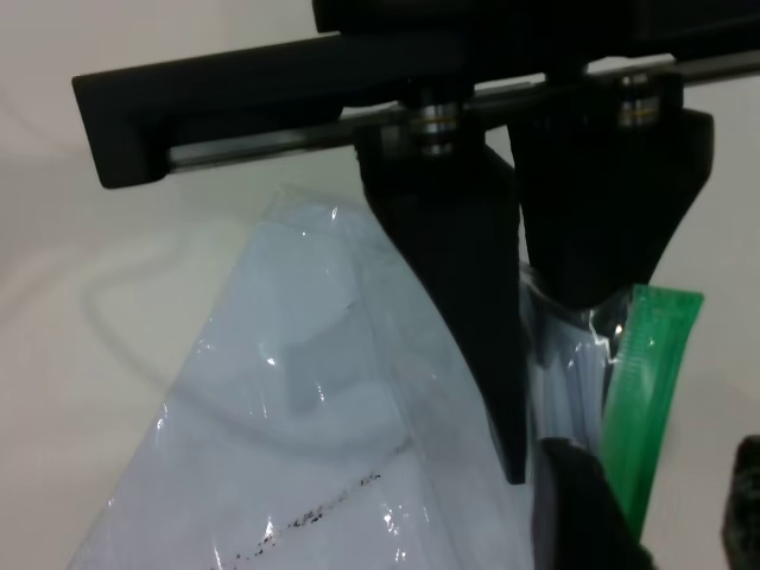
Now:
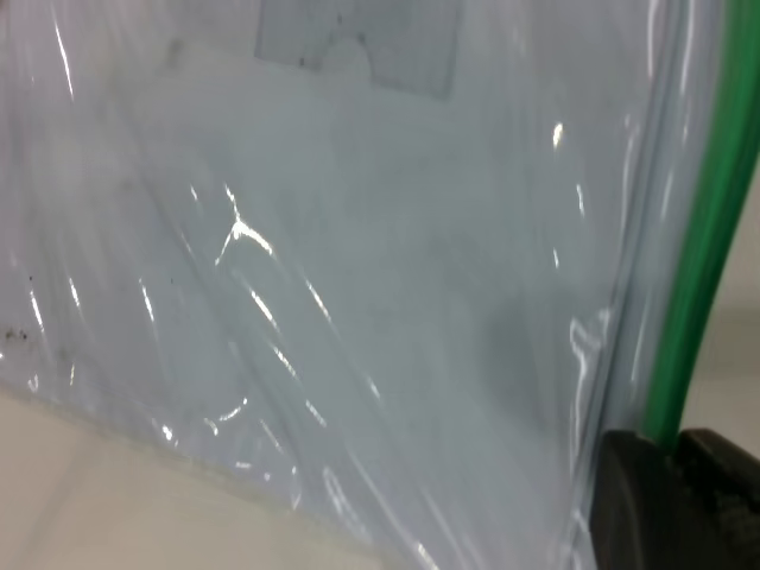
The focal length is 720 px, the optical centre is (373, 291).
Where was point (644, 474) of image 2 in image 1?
on the gripper
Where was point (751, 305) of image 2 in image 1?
out of view
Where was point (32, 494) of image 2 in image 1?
out of view
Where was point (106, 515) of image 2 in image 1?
out of view
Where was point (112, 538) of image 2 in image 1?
out of view
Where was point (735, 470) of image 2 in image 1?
on the gripper
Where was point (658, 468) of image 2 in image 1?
on the gripper
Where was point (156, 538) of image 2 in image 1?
out of view
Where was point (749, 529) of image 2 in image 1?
on the gripper
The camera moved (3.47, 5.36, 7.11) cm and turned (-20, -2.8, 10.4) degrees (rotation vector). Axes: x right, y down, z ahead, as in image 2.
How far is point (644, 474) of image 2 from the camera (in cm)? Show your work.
In image 1: it moves with the camera, so can't triangulate
Depth by eye ≈ 10.8 cm
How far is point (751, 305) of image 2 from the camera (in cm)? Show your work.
In image 1: out of view, so can't triangulate
Depth by eye ≈ 18.4 cm
